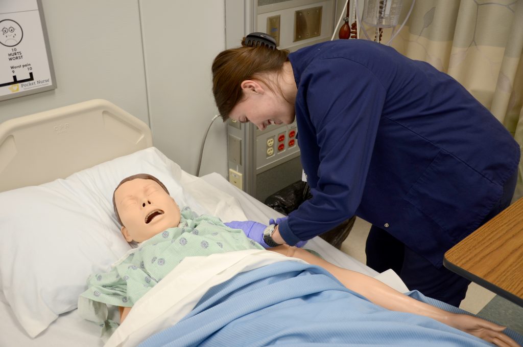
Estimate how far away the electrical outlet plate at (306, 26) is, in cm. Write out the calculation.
Edges: (308, 8), (308, 38)
True size ≈ 16.5 cm
Size in pixels = 38 − 8 = 30 px
Focal length ≈ 470 px
Depth = focal length × true size / size in pixels = 470 × 16.5 / 30 = 258.5 cm
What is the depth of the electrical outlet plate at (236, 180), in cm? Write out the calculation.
Edges: (229, 168), (242, 190)
True size ≈ 14.0 cm
Size in pixels = √((242 − 229)² + (190 − 168)²) = 26 px
Depth = focal length × true size / size in pixels = 470 × 14.0 / 26 = 253.1 cm
